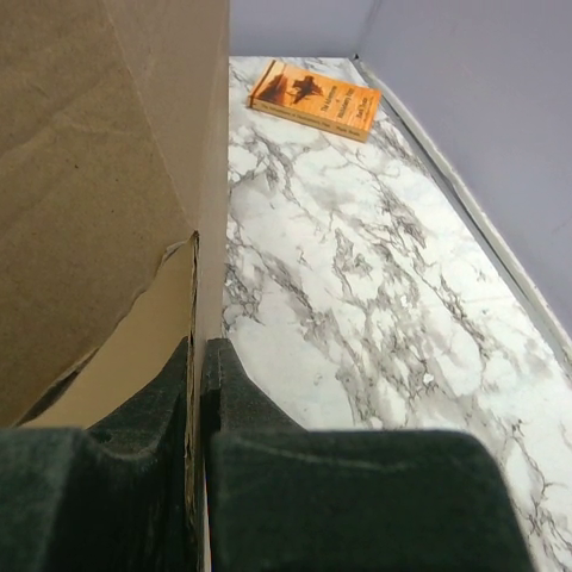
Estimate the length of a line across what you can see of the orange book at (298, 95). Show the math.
True span ≈ 17.3 cm
Endpoints: (257, 83), (373, 117)
Span in pixels = √((373 − 257)² + (117 − 83)²) = 121 px
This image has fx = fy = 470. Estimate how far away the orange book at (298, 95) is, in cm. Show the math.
Distance from the camera = focal length × true span / span in pixels = 470 × 17.3 / 121 = 67.2 cm
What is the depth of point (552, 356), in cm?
45.4
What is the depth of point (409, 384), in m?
0.42
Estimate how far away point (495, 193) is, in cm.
57.0
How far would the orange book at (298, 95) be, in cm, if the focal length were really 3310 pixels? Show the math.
Distance from the camera = focal length × true span / span in pixels = 3310 × 17.3 / 121 = 473.2 cm
